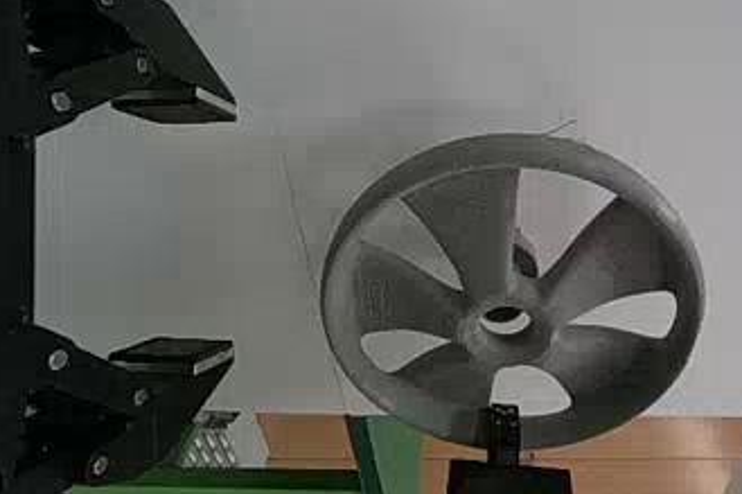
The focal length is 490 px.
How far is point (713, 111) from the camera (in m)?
0.40
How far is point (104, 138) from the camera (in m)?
0.44
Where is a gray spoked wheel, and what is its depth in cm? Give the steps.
Location: (630, 256)
Edge pixels: (323, 292), (702, 292)
Span in the image = 702 - 323 = 379 px
Actual span ~ 27.5 cm
Depth = focal length * actual span / span in the image = 490 * 27.5 / 379 = 35.6 cm
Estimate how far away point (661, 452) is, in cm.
156.4
